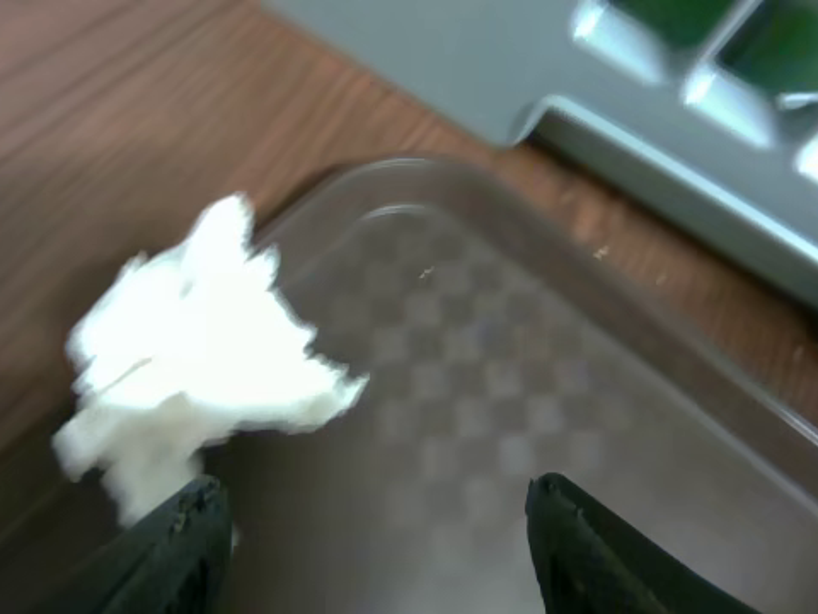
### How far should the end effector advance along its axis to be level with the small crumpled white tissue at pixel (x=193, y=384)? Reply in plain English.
The approach-axis offset between the TCP and the small crumpled white tissue at pixel (x=193, y=384) is 0.046 metres.

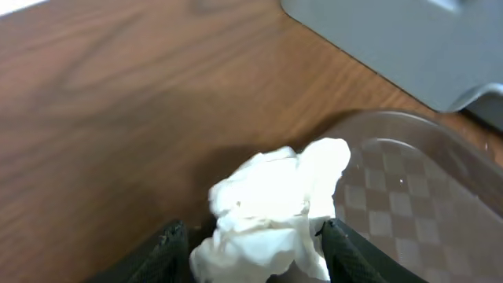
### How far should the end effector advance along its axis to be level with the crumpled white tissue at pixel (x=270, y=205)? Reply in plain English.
The approach-axis offset between the TCP and the crumpled white tissue at pixel (x=270, y=205) is 0.005 metres.

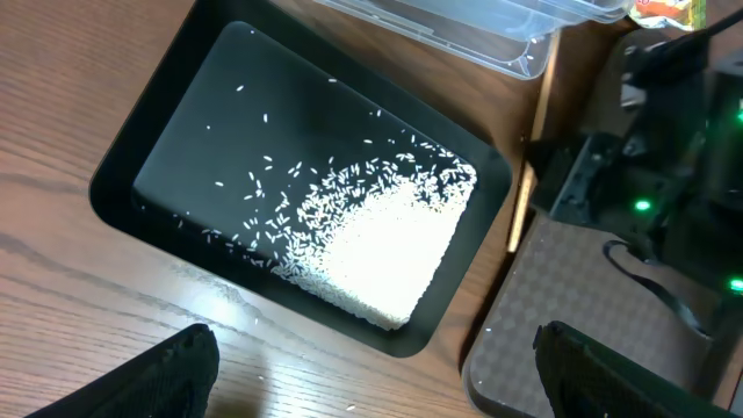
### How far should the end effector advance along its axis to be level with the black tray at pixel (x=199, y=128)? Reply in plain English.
The approach-axis offset between the TCP and the black tray at pixel (x=199, y=128) is 0.222 metres.

